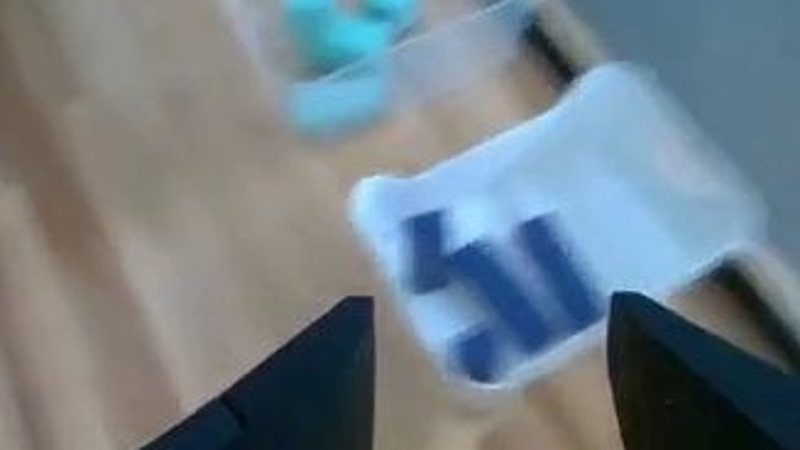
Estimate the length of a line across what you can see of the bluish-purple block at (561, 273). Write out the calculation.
Actual size ≈ 7.4 cm
Edges: (531, 218), (589, 323)
Apparent size = √((589 − 531)² + (323 − 218)²) = 120 px
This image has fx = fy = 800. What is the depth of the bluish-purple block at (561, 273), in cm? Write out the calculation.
Distance from the camera = focal length × actual size ÷ apparent size = 800 × 7.4 ÷ 120 = 49.3 cm
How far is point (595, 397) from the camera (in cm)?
46.2
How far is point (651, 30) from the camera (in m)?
1.779
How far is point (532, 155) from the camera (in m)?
0.526
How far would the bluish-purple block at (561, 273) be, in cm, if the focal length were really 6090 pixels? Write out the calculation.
Distance from the camera = focal length × actual size ÷ apparent size = 6090 × 7.4 ÷ 120 = 375.6 cm
